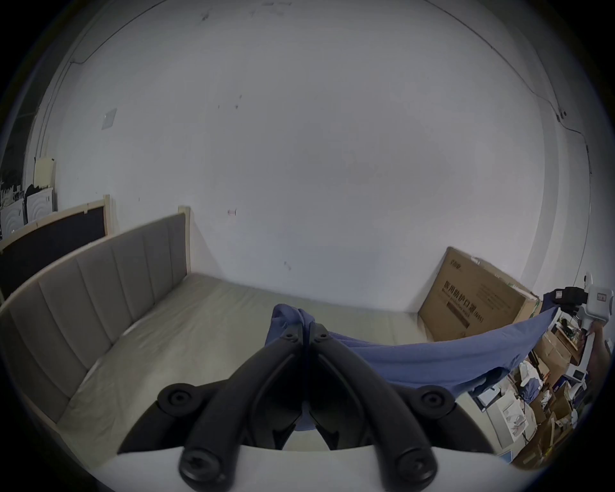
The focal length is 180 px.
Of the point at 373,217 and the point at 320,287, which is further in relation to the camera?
the point at 320,287

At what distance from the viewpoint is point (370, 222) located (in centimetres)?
86.7

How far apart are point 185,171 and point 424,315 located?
65.98 inches

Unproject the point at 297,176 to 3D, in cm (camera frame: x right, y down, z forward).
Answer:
(-5.0, -32.7, 80.1)

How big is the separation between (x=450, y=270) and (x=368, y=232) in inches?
22.83

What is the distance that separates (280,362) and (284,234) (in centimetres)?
83.9

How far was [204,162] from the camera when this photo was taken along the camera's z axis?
2.531 feet

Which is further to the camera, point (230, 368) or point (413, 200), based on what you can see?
point (413, 200)

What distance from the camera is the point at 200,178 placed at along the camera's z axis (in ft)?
2.622

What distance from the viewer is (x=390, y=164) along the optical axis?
77.0 centimetres

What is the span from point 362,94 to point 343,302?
44.53 inches

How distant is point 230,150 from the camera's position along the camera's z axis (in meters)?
0.756

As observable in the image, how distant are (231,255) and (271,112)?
76.5 centimetres

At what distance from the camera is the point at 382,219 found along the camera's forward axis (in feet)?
2.826

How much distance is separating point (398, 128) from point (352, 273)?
79.9 centimetres

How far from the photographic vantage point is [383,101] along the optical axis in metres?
0.662

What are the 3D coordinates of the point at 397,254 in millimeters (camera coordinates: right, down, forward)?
(494, 41, 922)

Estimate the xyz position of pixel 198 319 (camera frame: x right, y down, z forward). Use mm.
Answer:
(-460, 306, 638)

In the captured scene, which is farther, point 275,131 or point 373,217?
point 373,217

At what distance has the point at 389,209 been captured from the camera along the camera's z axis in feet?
2.772

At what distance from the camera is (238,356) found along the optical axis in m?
0.538
